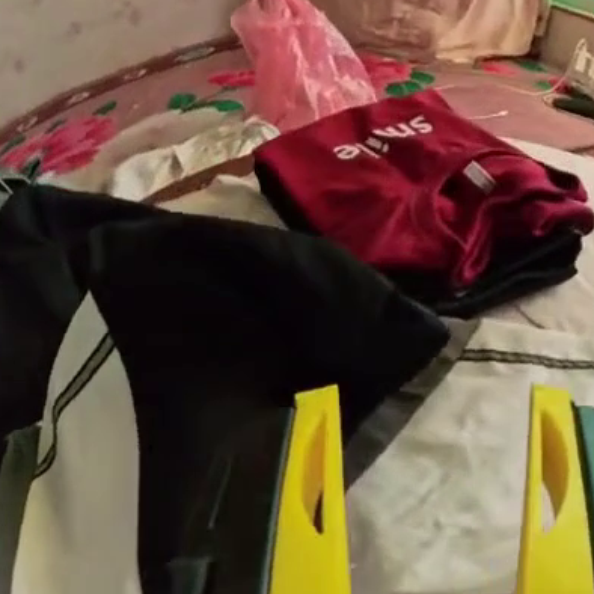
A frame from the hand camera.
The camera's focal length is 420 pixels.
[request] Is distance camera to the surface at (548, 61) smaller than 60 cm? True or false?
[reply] false
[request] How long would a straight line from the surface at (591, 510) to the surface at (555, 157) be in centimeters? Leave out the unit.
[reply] 63.7
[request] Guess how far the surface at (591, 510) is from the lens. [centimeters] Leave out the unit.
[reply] 5.9
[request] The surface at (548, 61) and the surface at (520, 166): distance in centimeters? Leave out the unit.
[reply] 127.7
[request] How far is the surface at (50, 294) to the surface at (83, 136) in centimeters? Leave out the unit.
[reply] 105.8
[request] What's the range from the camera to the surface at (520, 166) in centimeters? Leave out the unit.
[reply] 32.4
